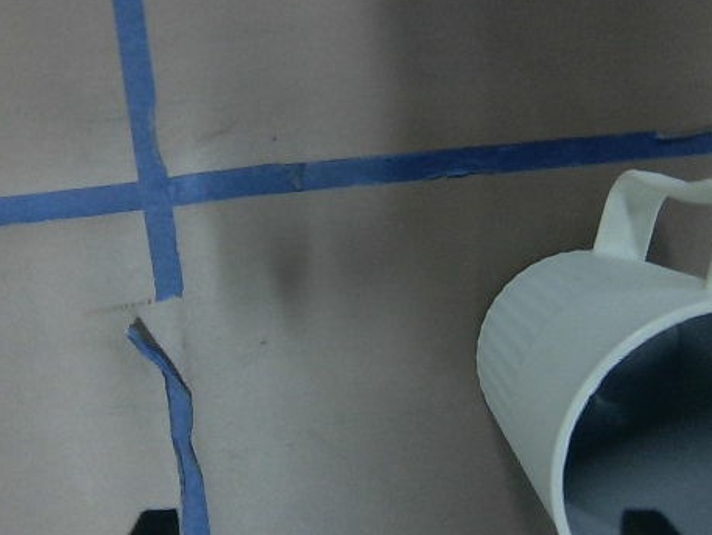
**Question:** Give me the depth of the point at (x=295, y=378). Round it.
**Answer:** 0.26 m or so.

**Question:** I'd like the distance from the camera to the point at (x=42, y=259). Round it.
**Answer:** Looks like 0.25 m.

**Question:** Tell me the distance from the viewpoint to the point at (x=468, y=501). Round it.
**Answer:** The depth is 0.28 m.

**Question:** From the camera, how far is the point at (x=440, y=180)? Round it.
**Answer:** About 0.25 m from the camera.

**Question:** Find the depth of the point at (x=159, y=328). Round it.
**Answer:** Roughly 0.26 m from the viewpoint.

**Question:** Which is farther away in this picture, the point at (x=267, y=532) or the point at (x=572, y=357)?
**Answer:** The point at (x=267, y=532) is farther.

